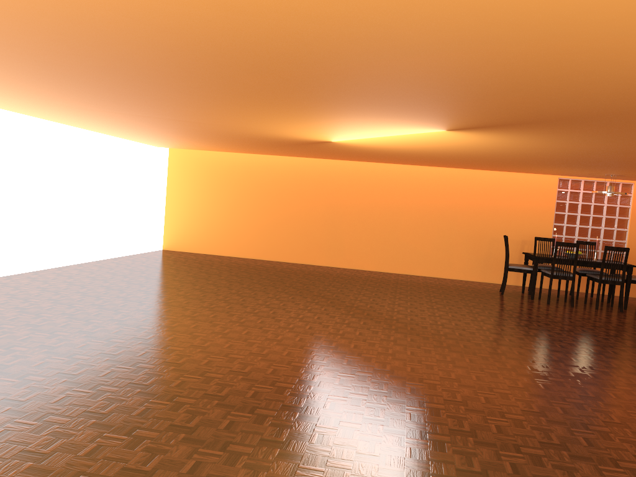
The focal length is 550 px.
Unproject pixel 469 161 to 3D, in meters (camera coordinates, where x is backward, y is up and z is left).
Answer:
(-6.94, 0.97, -1.91)

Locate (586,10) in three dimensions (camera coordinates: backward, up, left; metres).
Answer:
(-1.70, 0.71, -0.83)

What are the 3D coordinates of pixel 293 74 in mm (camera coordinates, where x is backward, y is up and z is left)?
(-2911, 868, 130)

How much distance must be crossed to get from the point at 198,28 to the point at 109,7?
34 cm

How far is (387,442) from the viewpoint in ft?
8.16

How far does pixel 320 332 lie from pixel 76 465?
8.45ft

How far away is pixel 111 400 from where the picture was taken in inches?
106

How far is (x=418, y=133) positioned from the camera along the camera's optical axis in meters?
4.81

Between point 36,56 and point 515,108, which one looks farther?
point 515,108

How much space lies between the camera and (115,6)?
2045mm

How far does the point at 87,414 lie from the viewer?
8.27 feet

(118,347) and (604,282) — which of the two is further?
(604,282)

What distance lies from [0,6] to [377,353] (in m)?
3.01

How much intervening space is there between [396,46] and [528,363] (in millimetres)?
2747

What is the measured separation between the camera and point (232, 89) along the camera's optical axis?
349cm

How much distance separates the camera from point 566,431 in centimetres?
279

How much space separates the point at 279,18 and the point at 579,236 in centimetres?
764

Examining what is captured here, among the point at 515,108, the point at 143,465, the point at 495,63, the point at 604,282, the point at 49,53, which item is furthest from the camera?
the point at 604,282

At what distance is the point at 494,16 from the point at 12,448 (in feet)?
7.81

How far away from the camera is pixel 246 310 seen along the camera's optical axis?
5.09 m

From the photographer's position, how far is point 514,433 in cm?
271

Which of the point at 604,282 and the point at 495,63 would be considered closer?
the point at 495,63

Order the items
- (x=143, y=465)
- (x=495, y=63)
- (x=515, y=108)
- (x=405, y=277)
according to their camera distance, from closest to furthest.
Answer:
(x=143, y=465) → (x=495, y=63) → (x=515, y=108) → (x=405, y=277)
